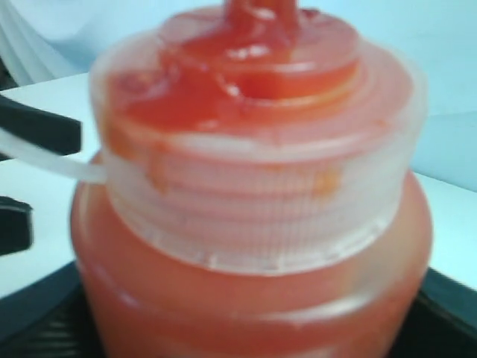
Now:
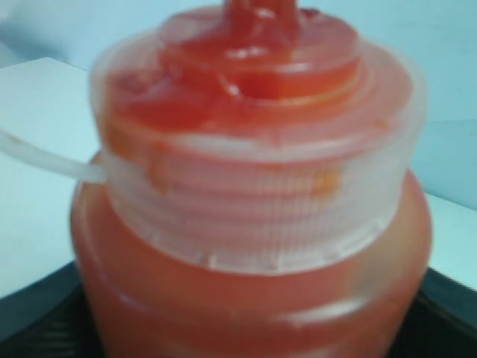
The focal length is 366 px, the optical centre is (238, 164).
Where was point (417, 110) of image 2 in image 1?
[419, 109]
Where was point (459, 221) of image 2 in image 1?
[453, 200]
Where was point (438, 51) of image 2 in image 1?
[433, 59]
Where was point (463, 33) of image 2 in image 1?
[452, 45]
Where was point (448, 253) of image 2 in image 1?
[441, 221]
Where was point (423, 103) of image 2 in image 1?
[424, 103]
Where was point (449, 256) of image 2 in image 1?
[441, 223]
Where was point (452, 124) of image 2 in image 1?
[446, 119]
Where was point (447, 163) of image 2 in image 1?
[444, 153]
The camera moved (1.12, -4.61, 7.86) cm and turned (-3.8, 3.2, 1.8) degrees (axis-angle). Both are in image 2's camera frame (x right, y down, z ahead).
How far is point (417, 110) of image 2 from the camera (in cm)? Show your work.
Match in image 1: (419, 109)
Lens distortion: small
Without the rotation = (419, 109) rotated by (3.8, -3.2, -1.8) degrees = (394, 80)
Shift in y = 80 − 110 = -30 px
Pixels from centre = 80 − 164 = -84 px
Depth = (focal length × move down − pixels from centre × move ahead) ÷ shift = (366 × (-4.61) − (-84) × 7.86) ÷ (-30) = (-1687.26 − (-660.24)) ÷ (-30) = -1027.02 ÷ (-30) = 34.2 cm
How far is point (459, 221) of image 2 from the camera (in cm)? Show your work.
Match in image 1: (453, 200)
Lens distortion: small
Without the rotation = (453, 200) rotated by (3.8, -3.2, -1.8) degrees = (426, 169)
Shift in y = 169 − 221 = -52 px
Pixels from centre = 169 − 164 = 5 px
Depth = (focal length × move down − pixels from centre × move ahead) ÷ shift = (366 × (-4.61) − 5 × 7.86) ÷ (-52) = (-1687.26 − 39.3) ÷ (-52) = -1726.56 ÷ (-52) = 33.2 cm
